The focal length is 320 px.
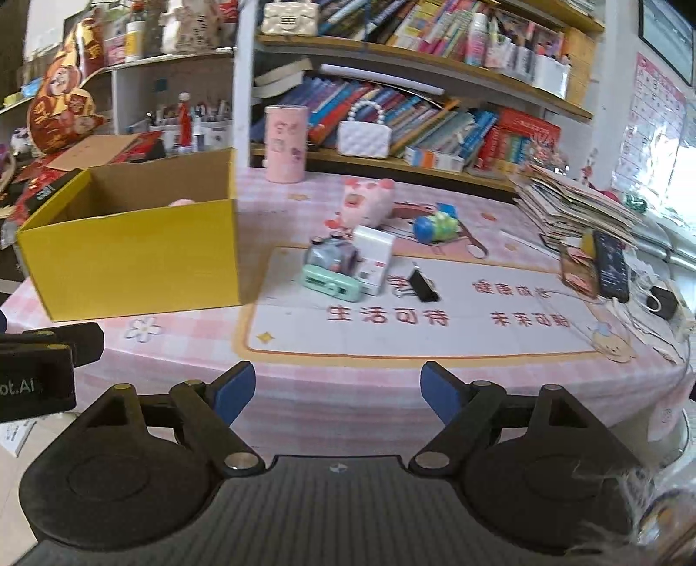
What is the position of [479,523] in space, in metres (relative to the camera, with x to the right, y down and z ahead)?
(0.023, 0.038, 0.038)

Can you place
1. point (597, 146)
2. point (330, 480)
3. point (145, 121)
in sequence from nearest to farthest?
point (330, 480), point (597, 146), point (145, 121)

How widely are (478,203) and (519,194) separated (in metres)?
0.159

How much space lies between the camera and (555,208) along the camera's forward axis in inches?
23.06

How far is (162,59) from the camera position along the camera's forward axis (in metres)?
0.612

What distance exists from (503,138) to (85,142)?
1.231 metres

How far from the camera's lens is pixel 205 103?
0.832 m

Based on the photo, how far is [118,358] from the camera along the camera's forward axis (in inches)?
10.46

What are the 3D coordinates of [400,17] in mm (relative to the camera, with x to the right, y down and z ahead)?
(162, -676, 585)

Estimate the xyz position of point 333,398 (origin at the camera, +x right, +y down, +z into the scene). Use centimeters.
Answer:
(-0.2, 9.7, 27.9)

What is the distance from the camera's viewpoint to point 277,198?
594mm

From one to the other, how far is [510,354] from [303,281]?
0.256 m

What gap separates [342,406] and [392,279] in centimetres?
18.6

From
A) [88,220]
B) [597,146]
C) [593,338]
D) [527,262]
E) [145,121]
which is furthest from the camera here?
[145,121]

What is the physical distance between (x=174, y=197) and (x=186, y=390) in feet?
1.456

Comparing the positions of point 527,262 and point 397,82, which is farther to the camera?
point 397,82

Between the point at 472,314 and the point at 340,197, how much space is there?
0.363 metres

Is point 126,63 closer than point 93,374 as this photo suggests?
No

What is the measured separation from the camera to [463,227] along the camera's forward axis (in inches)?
22.86

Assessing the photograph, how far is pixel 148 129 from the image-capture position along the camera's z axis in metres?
0.805

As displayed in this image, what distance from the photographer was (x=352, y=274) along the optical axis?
0.390 m

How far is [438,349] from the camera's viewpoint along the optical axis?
31.8 cm

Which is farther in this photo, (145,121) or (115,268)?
(145,121)
